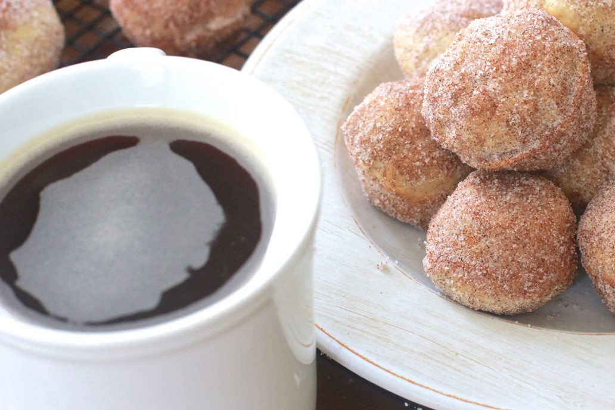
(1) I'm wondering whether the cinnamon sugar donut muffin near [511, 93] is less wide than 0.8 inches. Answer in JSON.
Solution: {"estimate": false}
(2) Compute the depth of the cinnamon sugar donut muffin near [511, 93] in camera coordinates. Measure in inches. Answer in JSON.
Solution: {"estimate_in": 11.4}
